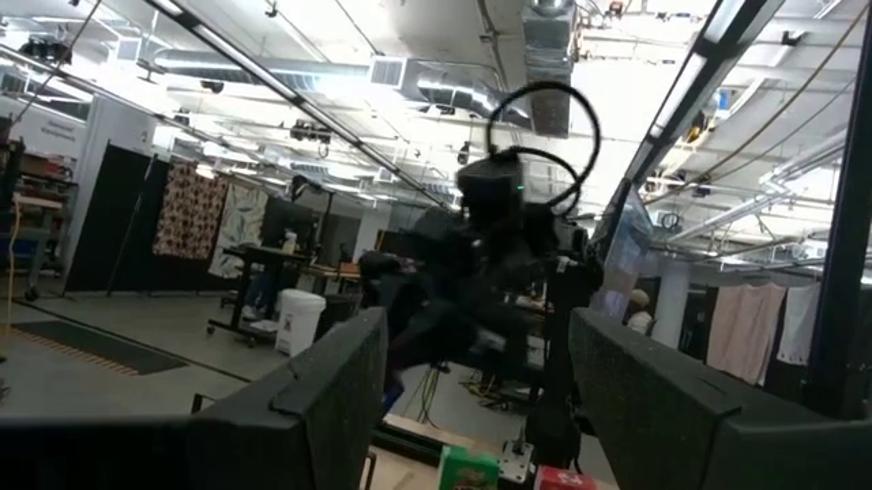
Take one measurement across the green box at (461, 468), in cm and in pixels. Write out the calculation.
Physical size ≈ 7.6 cm
Opposite edges: (440, 467), (498, 470)
Apparent size = √((498 − 440)² + (470 − 467)²) = 58 px
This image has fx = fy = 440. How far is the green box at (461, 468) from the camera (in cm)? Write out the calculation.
Distance from the camera = focal length × physical size ÷ apparent size = 440 × 7.6 ÷ 58 = 57.7 cm
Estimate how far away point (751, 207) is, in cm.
461.0
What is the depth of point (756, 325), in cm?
477.2
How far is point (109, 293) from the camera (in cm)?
483.5
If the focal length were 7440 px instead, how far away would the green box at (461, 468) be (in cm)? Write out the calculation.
Distance from the camera = focal length × physical size ÷ apparent size = 7440 × 7.6 ÷ 58 = 974.9 cm
